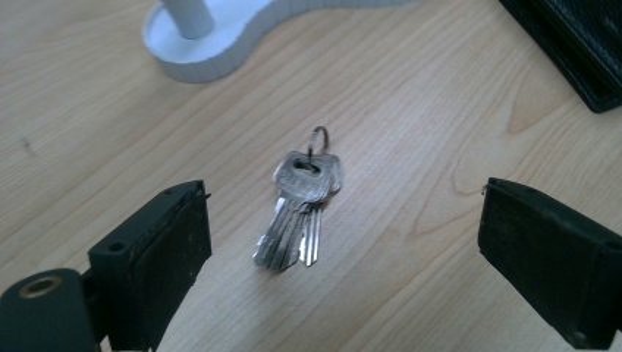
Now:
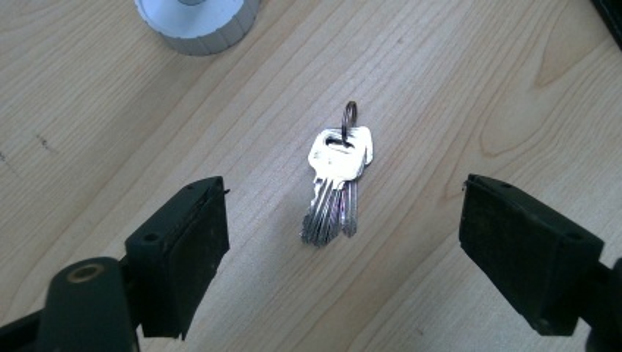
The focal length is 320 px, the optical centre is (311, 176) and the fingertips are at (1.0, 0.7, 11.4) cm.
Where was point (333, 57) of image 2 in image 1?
[313, 93]
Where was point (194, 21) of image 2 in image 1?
[190, 51]
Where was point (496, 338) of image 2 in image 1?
out of view
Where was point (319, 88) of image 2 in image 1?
[296, 119]
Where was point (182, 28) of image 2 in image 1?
[178, 56]
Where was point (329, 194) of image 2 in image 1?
[290, 216]
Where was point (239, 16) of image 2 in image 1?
[231, 50]
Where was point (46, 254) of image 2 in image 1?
out of view
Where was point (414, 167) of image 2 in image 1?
[383, 200]
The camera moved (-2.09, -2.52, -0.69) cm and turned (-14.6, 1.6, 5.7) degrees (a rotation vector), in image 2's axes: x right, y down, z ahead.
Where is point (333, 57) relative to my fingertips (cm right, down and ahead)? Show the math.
Match in image 1: (313, 93)
Lens distortion: small
Without the rotation = (313, 93) rotated by (14.6, -1.6, -5.7) degrees = (290, -2)
Shift in y = -2 - 57 = -59 px
Pixels from centre = -2 - 176 = -178 px
Depth = (focal length × move down - pixels from centre × move ahead) / shift = (320 × (-2.52) - (-178) × (-0.69)) / (-59) = (-806.4 - 122.82) / (-59) = -929.22 / (-59) = 15.7 cm
Right of the camera = (x - centre x) × depth / focal length = (333 - 311) × 15.7 / 320 = 1.1 cm
Down from the camera = (y - centre y) × depth / focal length = (57 - 176) × 15.7 / 320 = -5.8 cm
Offset = (right, down, depth) - fingertips = (1.1, -5.8, 15.7) - (1.0, 0.7, 11.4) = (0.1, -6.5, 4.3) cm
Would closing now pinch that exact spot? no
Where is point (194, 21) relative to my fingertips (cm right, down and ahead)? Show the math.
Match in image 1: (190, 51)
Lens distortion: small
Without the rotation = (190, 51) rotated by (14.6, -1.6, -5.7) degrees = (143, -42)
Shift in y = -42 - 21 = -63 px
Pixels from centre = -42 - 176 = -218 px
Depth = (focal length × move down - pixels from centre × move ahead) / shift = (320 × (-2.52) - (-218) × (-0.69)) / (-63) = (-806.4 - 150.42) / (-63) = -956.82 / (-63) = 15.2 cm
Right of the camera = (x - centre x) × depth / focal length = (194 - 311) × 15.2 / 320 = -5.6 cm
Down from the camera = (y - centre y) × depth / focal length = (21 - 176) × 15.2 / 320 = -7.4 cm
Offset = (right, down, depth) - fingertips = (-5.6, -7.4, 15.2) - (1.0, 0.7, 11.4) = (-6.6, -8.1, 3.8) cm
Would closing now pinch that exact spot? no
